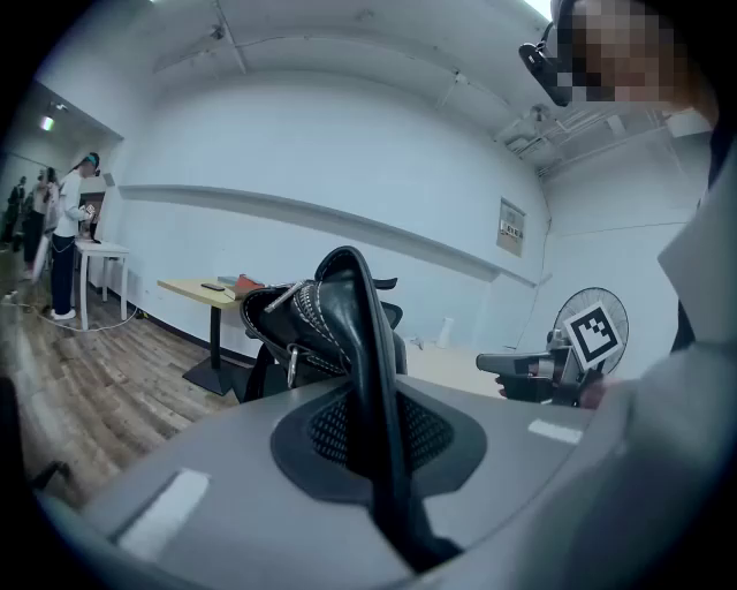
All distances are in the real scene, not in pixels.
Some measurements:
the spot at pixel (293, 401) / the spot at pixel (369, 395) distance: 42 millimetres
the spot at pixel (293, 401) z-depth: 72 millimetres
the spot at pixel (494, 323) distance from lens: 1665 millimetres
